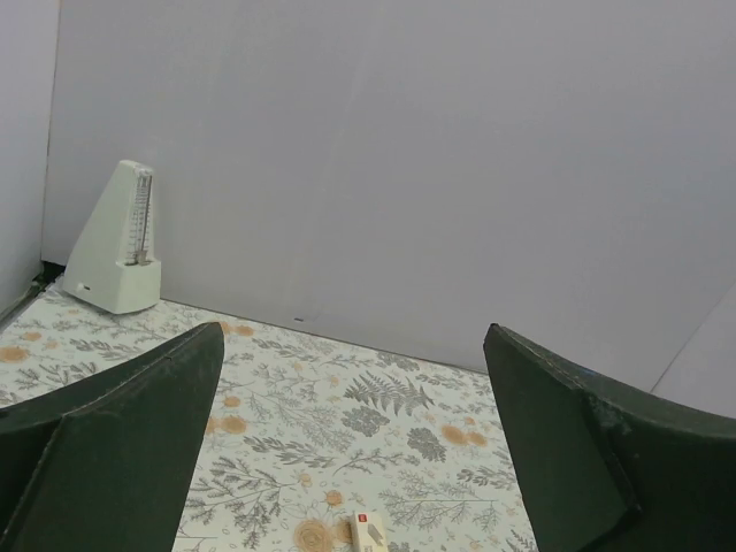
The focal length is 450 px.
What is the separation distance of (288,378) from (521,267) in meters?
0.457

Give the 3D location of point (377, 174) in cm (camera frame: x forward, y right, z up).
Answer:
(70.0, 2.9, 16.4)

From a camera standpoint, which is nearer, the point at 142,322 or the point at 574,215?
the point at 142,322

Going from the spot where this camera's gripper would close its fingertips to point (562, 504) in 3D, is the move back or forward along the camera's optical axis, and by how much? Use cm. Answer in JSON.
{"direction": "back", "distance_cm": 5.5}

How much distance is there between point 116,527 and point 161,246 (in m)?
0.673

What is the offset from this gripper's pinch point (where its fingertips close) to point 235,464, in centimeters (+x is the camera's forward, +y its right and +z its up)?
(33.1, -13.1, -17.9)

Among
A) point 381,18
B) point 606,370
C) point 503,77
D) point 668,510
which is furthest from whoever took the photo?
point 606,370

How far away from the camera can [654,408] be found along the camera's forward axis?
0.260 feet

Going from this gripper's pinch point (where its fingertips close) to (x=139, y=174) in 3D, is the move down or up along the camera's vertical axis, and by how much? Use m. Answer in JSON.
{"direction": "up", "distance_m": 0.160}

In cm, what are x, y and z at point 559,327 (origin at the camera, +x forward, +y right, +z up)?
(87.8, 39.2, -9.2)

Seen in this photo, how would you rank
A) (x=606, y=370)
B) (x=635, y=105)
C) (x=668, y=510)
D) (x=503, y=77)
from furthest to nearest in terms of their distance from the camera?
1. (x=606, y=370)
2. (x=635, y=105)
3. (x=503, y=77)
4. (x=668, y=510)

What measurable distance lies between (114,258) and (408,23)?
514mm

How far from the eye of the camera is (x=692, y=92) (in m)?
0.705

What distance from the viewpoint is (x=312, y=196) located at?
0.700 m

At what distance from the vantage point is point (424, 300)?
2.660ft

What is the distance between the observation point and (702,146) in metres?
0.747

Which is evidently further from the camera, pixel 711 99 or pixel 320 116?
pixel 711 99

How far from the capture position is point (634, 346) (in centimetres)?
92.4

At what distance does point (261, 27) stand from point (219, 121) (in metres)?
0.137

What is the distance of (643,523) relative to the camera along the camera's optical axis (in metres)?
0.070

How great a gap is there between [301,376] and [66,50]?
20.95 inches

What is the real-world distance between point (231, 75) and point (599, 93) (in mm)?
552

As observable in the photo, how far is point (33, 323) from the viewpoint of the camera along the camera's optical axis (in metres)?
0.558

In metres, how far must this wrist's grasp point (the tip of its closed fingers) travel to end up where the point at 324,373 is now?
0.546

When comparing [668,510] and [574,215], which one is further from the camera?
[574,215]

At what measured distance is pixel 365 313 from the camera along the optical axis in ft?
2.637

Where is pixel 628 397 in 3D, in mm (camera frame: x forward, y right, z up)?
(86, 52, -23)
